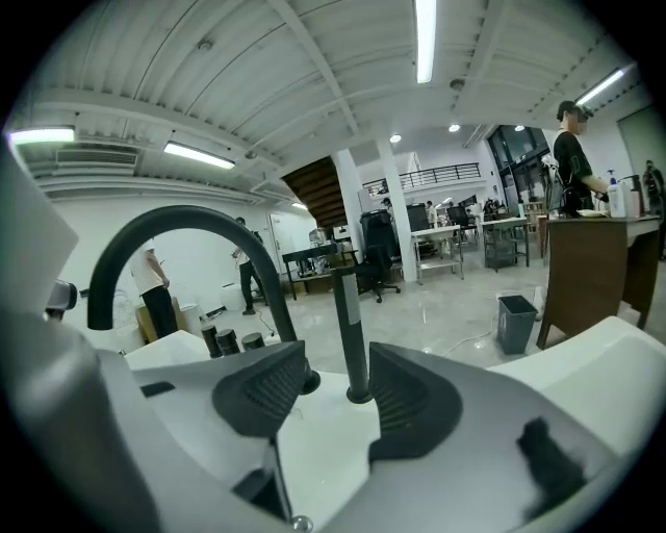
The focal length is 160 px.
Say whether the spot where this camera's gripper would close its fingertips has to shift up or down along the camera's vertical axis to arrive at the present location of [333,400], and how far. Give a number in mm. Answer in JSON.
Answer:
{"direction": "down", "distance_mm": 161}

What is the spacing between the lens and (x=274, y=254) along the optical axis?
467.2 centimetres

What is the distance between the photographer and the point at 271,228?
15.039 feet

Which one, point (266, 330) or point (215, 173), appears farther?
point (215, 173)

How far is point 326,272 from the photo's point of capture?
10.370 feet

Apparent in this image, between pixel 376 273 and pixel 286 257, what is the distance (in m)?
1.625

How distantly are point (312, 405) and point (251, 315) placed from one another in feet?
8.947

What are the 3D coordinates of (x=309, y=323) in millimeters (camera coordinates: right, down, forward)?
(-328, 707, 1846)

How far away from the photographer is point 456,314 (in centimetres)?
124.7

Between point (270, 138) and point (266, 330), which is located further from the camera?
point (270, 138)

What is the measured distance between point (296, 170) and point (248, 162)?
3.763 ft

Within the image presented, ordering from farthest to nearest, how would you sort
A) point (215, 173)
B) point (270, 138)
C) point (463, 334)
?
point (215, 173) → point (270, 138) → point (463, 334)

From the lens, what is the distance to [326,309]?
2.168 metres

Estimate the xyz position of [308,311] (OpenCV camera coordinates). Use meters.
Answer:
(-0.404, 0.670, 2.208)

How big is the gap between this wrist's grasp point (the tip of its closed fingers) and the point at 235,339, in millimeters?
338

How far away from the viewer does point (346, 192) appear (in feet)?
9.884

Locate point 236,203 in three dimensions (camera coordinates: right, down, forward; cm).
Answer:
(-264.4, -165.2, 360.3)

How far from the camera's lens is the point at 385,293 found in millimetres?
2278

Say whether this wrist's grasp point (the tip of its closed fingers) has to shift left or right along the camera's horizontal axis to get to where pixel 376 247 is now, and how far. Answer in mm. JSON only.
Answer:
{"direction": "right", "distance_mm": 499}

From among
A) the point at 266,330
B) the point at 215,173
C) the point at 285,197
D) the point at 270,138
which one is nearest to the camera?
the point at 266,330

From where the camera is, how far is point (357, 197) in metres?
3.956

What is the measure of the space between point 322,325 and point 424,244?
2.304 meters

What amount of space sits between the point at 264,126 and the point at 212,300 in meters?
3.436

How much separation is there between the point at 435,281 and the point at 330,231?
2.965 meters

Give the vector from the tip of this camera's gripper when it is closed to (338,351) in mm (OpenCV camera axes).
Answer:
(26, 658, 1101)

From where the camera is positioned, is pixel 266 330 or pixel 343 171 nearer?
pixel 266 330

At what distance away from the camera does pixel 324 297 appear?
9.073 ft
